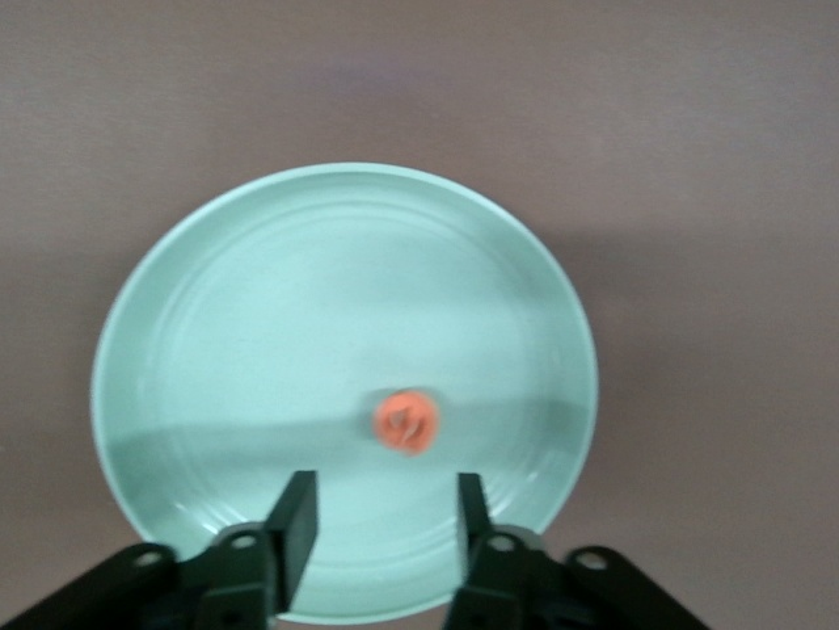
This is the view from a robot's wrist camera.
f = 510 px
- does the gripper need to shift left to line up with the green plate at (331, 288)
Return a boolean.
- True
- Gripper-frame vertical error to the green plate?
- 6.6 cm up.
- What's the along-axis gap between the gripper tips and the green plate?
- Roughly 5.4 cm.
